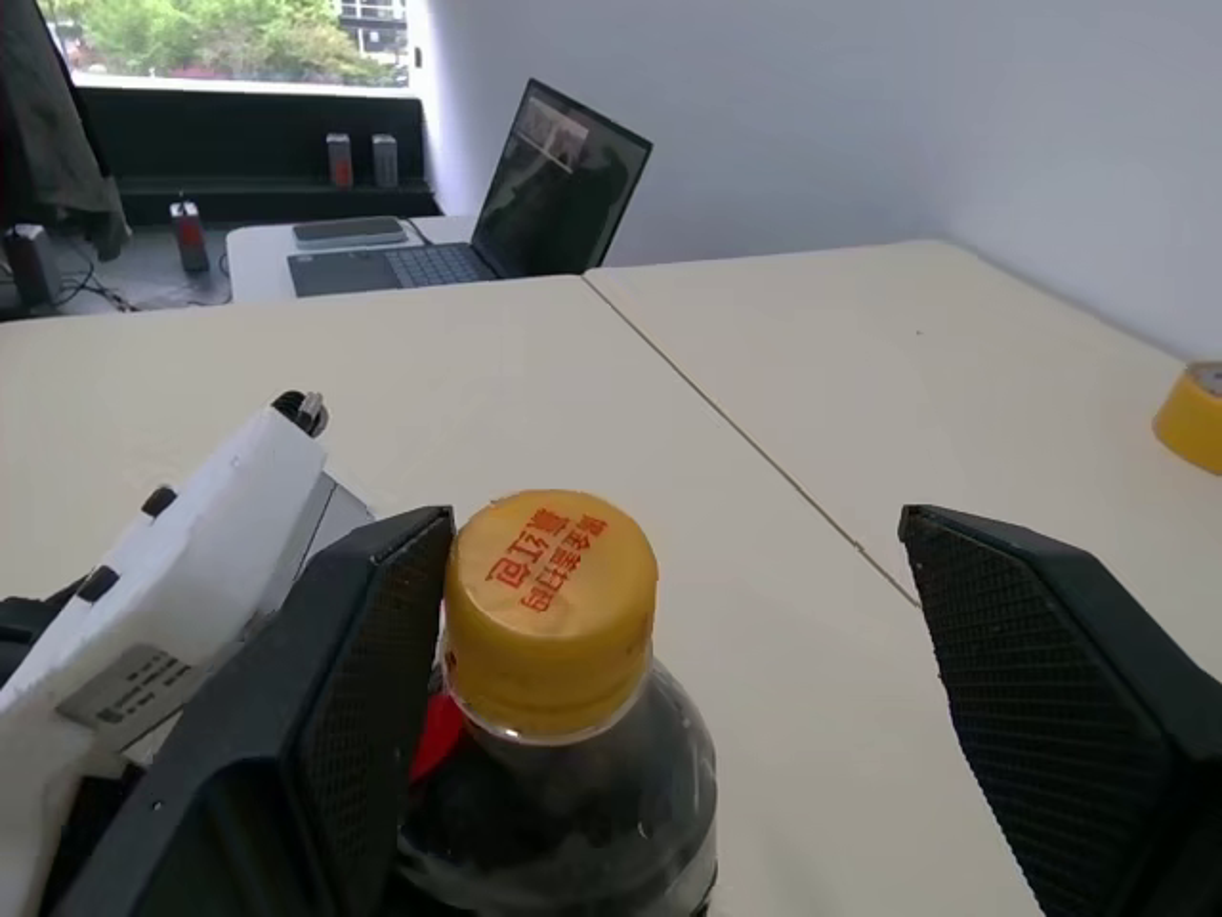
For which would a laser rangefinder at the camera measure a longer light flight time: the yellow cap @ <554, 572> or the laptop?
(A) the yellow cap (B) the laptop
B
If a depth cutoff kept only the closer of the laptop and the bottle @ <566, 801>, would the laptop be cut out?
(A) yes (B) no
A
